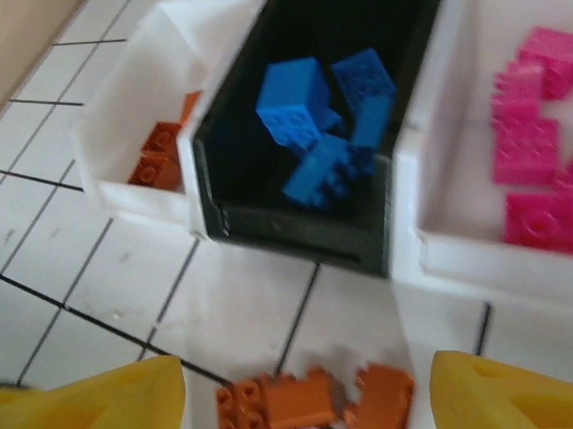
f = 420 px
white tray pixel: x=506, y=282
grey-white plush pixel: not visible
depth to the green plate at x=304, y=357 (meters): not in the image
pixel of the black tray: x=296, y=235
